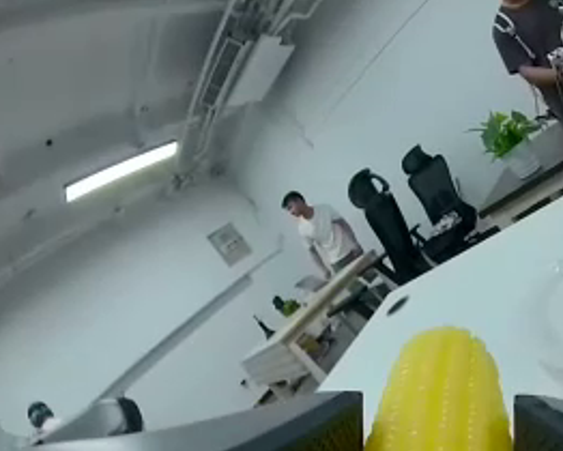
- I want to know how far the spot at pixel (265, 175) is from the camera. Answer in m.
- The spot at pixel (265, 175) sits about 5.267 metres away.
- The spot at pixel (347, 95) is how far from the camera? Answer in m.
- It's roughly 3.534 metres from the lens.
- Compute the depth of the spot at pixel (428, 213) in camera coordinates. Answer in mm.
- Close to 2789 millimetres.
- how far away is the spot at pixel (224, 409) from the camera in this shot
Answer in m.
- 4.378 metres, roughly.
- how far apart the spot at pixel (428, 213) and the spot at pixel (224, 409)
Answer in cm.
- Somewhere around 374.7 centimetres.
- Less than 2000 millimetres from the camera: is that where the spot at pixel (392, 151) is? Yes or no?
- no
